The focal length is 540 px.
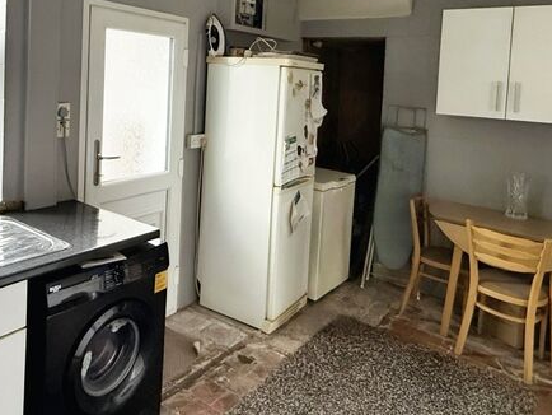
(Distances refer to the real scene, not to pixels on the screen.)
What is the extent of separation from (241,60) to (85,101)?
104 centimetres

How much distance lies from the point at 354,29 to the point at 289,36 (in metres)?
0.49

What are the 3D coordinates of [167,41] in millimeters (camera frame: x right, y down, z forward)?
(-647, -979, 3098)

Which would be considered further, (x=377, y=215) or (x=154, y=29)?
(x=377, y=215)

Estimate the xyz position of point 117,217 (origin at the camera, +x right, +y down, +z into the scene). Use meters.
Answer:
(-0.73, 0.04, 2.38)

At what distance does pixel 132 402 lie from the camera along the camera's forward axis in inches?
84.6

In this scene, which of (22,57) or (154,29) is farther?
(154,29)

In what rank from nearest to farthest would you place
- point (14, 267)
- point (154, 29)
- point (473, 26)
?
point (14, 267)
point (154, 29)
point (473, 26)

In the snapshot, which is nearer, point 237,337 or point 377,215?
point 237,337

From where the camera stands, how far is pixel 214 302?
358 cm

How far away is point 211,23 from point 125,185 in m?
1.19

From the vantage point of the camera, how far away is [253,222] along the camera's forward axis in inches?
130

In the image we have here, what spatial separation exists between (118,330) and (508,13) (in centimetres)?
296

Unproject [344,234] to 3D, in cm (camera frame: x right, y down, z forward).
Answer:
(48, 20, 416)

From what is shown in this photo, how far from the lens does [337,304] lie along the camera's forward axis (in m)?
3.97

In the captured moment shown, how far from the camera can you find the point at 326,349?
3275 millimetres

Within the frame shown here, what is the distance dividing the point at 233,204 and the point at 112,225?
1245 mm

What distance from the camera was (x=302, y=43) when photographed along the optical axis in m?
4.50

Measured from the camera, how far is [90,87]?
261 centimetres

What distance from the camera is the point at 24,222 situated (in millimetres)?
2132

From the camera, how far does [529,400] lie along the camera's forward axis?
304 cm

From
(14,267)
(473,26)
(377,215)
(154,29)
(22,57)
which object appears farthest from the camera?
(377,215)

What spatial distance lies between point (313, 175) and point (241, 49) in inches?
38.1
